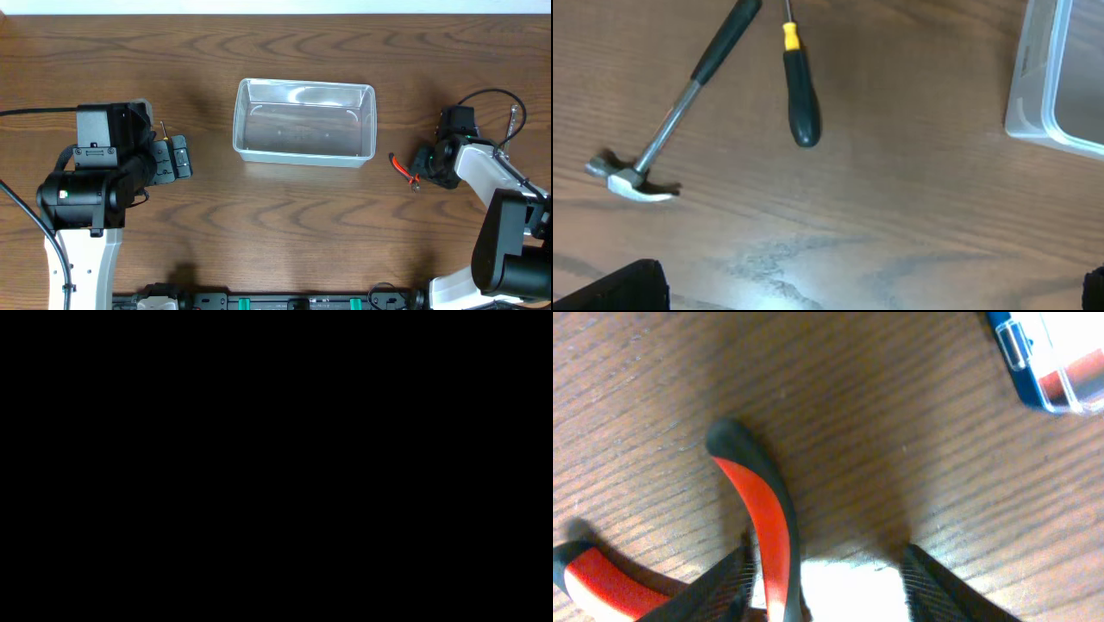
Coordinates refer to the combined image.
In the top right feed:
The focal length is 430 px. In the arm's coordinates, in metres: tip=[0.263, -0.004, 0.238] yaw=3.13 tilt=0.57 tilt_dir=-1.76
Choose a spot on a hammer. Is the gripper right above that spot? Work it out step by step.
Hammer: at (670, 114)
Going straight down, the gripper lands at: (839, 209)
Offset right in the image ≈ -0.134 m
Offset up in the image ≈ 0.071 m
Image right, in the arm's axes = (cos(yaw), sin(yaw)) = (cos(3.13), sin(3.13)) = (-1.000, 0.012)
Image up, in the arm's axes = (-sin(yaw), cos(yaw)) = (-0.012, -1.000)
Move = offset right × image right + offset up × image up = -0.134 × (-1.000, 0.012) + 0.071 × (-0.012, -1.000) = (0.133, -0.073) m
Goal = tip + move = (0.263, -0.004) + (0.133, -0.073) = (0.396, -0.077) m
Length of the move = √(0.133² + (-0.073)²) = 0.152 m
Lined up (within 0.02 m)? 0.152 ≥ 0.02, so no
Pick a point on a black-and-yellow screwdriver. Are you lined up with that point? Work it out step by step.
Black-and-yellow screwdriver: at (795, 76)
Going straight down, the gripper lands at: (839, 209)
Offset right in the image ≈ -0.037 m
Offset up in the image ≈ 0.103 m
Image right, in the arm's axes = (cos(yaw), sin(yaw)) = (cos(3.13), sin(3.13)) = (-1.000, 0.012)
Image up, in the arm's axes = (-sin(yaw), cos(yaw)) = (-0.012, -1.000)
Move = offset right × image right + offset up × image up = -0.037 × (-1.000, 0.012) + 0.103 × (-0.012, -1.000) = (0.036, -0.103) m
Goal = tip + move = (0.263, -0.004) + (0.036, -0.103) = (0.299, -0.107) m
Length of the move = √(0.036² + (-0.103)²) = 0.109 m
Lined up (within 0.02 m)? 0.109 ≥ 0.02, so no
